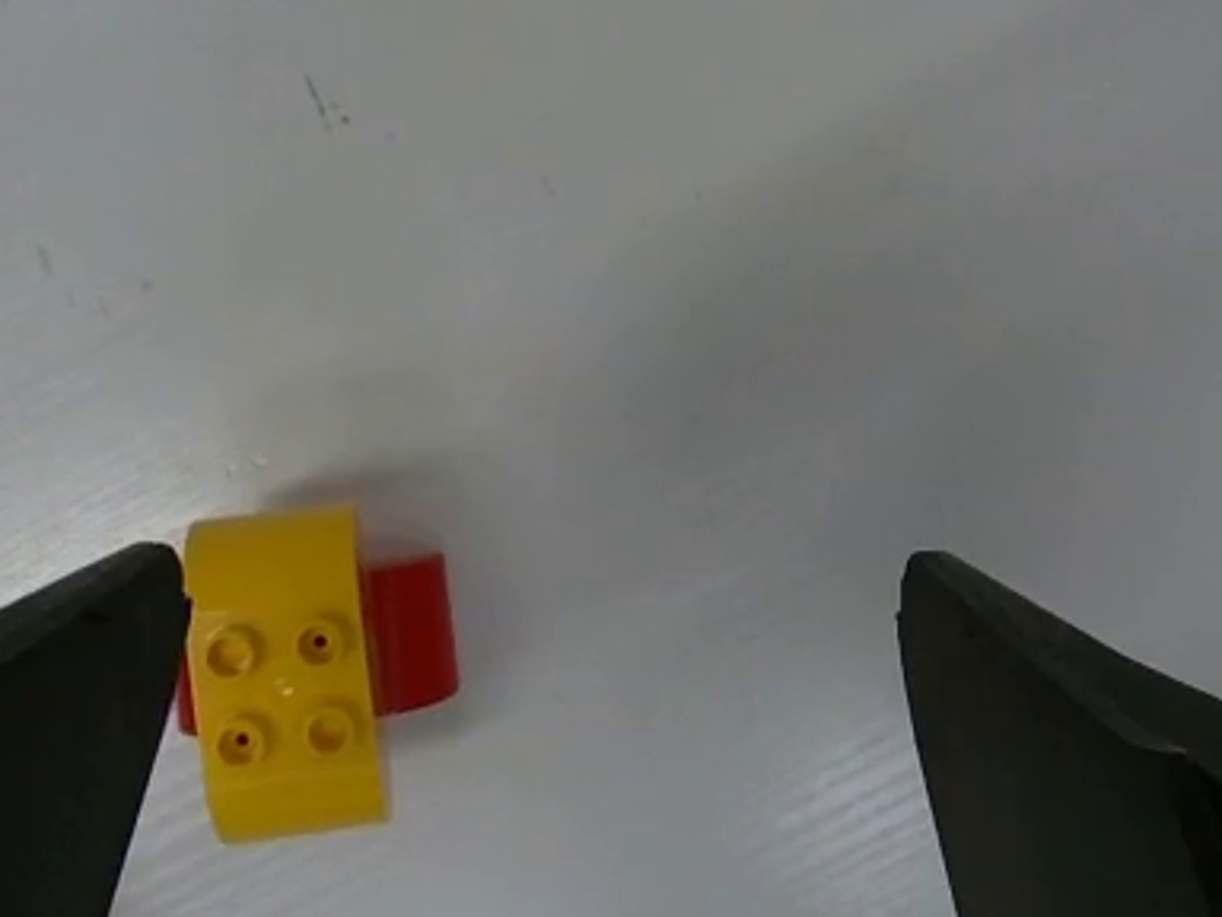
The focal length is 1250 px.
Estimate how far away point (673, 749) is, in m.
0.292
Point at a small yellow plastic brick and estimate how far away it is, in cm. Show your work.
Position in the image: (278, 625)
Edges: (264, 517), (300, 834)
Span in pixels = sqrt((300 - 264)^2 + (834 - 517)^2) = 319 px
Physical span: about 5.9 cm
Distance from the camera = focal length * physical span / span in pixels = 1250 * 5.9 / 319 = 23.1 cm
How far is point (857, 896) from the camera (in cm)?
29.7
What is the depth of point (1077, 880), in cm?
9.5
